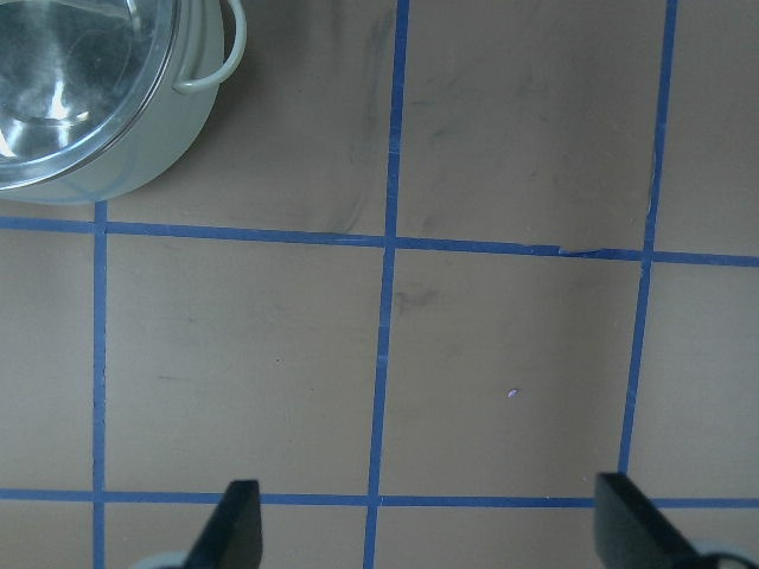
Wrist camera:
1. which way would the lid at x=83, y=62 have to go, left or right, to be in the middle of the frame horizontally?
Right
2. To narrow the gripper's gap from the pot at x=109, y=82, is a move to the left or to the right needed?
Left
